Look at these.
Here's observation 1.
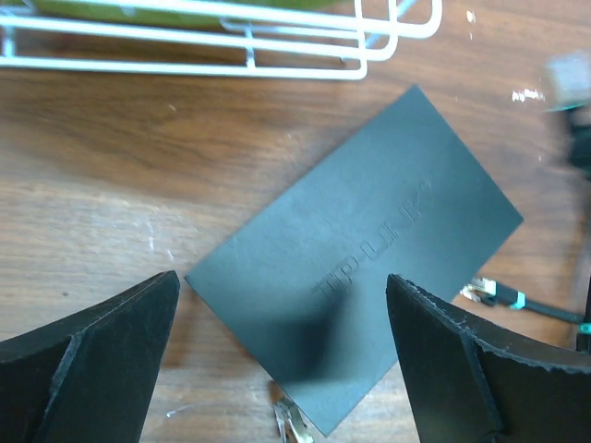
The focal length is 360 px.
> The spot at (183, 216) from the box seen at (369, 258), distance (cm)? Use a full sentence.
The spot at (183, 216) and the box seen at (369, 258) are 9.8 cm apart.
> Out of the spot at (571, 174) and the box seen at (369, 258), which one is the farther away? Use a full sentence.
Comparing the box seen at (369, 258) and the spot at (571, 174), the more distant object is the spot at (571, 174).
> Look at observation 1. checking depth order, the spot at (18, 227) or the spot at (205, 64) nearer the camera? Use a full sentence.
Between the spot at (18, 227) and the spot at (205, 64), the one that comes first in depth is the spot at (18, 227).
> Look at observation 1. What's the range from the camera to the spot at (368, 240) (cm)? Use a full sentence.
The camera is separated from the spot at (368, 240) by 18.0 cm.
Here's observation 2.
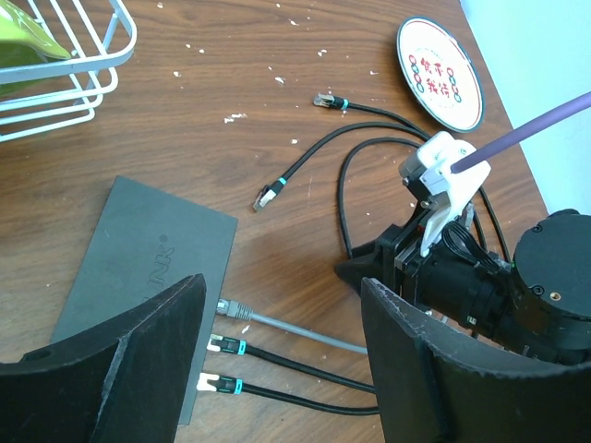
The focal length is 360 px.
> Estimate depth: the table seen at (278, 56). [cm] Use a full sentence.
From where the picture was taken, the table seen at (278, 56) is about 41.5 cm away.
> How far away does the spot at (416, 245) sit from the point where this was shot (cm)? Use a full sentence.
The spot at (416, 245) appears at a camera distance of 27.1 cm.
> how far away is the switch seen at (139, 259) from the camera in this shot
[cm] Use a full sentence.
In this image, the depth of the switch seen at (139, 259) is roughly 25.9 cm.
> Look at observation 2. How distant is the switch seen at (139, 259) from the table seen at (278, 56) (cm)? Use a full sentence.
In the real scene, the table seen at (278, 56) and the switch seen at (139, 259) are separated by 28.5 cm, point to point.
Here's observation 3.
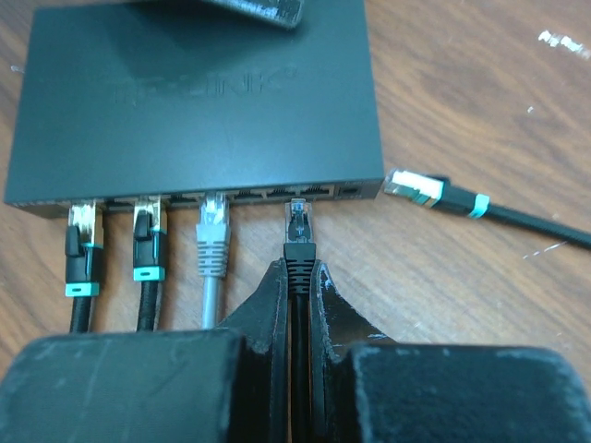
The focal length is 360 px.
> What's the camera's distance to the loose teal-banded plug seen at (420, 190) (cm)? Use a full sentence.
The loose teal-banded plug seen at (420, 190) has a depth from the camera of 15.5 cm.
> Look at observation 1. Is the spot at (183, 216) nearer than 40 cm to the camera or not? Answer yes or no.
Yes
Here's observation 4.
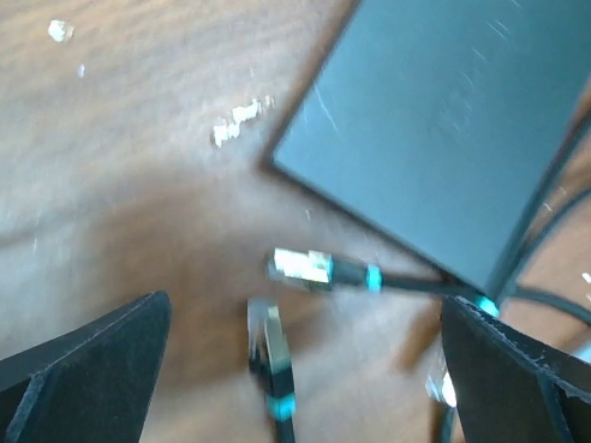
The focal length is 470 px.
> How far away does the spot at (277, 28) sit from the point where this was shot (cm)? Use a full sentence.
The spot at (277, 28) is at a depth of 18.0 cm.
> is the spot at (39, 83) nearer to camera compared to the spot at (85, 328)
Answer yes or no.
No
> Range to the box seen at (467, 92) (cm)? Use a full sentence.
The distance between the lens and the box seen at (467, 92) is 17.5 cm.
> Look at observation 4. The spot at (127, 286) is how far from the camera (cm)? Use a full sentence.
Along the camera's viewing axis, the spot at (127, 286) is 17.2 cm out.
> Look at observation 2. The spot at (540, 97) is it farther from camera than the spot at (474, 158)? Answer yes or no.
Yes
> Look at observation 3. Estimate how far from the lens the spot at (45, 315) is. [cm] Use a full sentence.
The image puts the spot at (45, 315) at a depth of 16.1 cm.
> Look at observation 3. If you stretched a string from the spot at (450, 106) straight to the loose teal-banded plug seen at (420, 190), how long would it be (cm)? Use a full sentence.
distance from the spot at (450, 106) to the loose teal-banded plug seen at (420, 190) is roughly 5.6 cm
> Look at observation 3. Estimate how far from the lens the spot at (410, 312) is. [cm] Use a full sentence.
Relative to the camera, the spot at (410, 312) sits at a depth of 15.5 cm.
